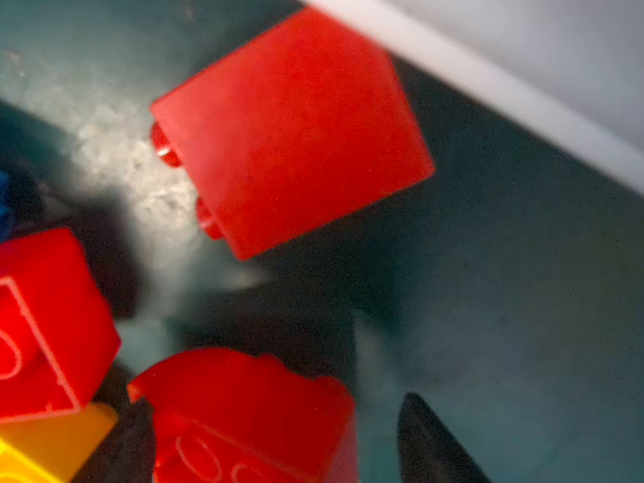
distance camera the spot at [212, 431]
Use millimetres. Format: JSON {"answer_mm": 87}
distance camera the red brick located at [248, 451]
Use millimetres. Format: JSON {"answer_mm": 86}
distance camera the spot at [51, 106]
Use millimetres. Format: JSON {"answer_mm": 79}
